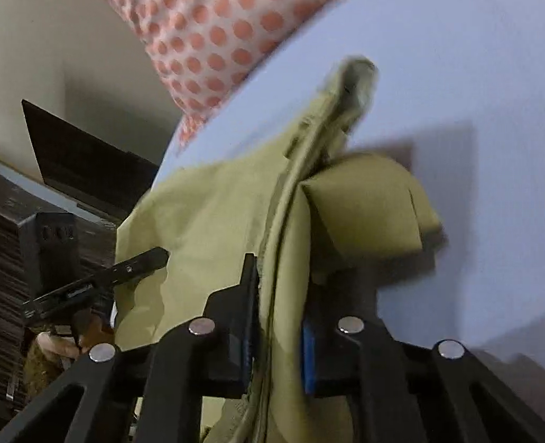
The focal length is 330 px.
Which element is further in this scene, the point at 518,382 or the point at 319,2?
the point at 319,2

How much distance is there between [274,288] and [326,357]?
28 millimetres

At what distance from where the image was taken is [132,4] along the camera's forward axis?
43.4 cm

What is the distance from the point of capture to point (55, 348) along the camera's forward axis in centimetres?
29.3

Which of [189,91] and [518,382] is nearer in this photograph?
[518,382]

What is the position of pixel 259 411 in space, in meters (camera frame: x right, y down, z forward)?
(-0.004, 0.055, 0.083)

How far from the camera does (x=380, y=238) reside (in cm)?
11.2

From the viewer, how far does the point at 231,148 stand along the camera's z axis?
0.36 m

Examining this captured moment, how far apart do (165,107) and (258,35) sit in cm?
65.4

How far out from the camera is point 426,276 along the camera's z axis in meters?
0.12

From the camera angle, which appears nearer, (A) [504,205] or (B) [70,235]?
(A) [504,205]

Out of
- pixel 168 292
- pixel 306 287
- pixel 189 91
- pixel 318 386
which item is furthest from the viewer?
pixel 189 91

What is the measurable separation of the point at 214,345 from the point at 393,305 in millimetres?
84

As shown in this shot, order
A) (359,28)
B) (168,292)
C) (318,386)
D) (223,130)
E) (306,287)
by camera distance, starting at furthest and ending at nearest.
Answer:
(223,130) > (168,292) > (359,28) > (306,287) > (318,386)

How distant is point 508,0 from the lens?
0.356ft

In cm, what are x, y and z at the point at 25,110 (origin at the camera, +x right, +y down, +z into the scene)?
(-80.0, -32.7, 77.8)

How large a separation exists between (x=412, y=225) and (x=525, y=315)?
0.177 ft

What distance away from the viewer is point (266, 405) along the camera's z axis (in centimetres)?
8.3

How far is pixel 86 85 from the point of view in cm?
86.5

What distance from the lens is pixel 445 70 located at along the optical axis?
0.452 ft

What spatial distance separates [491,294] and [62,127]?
1097 millimetres

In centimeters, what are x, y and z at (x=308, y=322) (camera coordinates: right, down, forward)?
(1.0, 2.8, 8.6)

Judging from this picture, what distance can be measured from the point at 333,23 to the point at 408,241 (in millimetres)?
251
